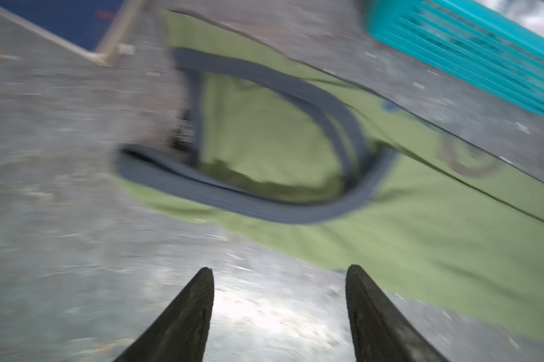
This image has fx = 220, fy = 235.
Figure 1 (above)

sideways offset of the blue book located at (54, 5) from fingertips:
Left 8.2 in
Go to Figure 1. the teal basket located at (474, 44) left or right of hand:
Right
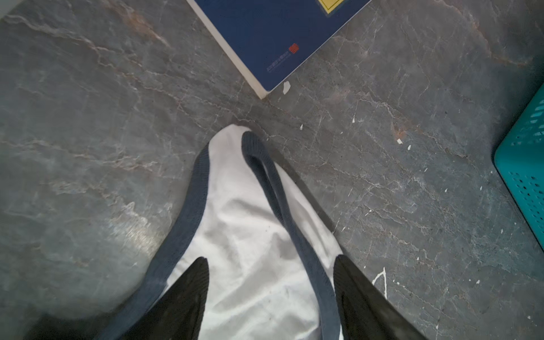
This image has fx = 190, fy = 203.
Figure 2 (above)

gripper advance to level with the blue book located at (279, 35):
4.3 in
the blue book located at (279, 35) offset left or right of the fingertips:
Right 0.3 in
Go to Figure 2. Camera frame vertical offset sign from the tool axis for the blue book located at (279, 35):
Up
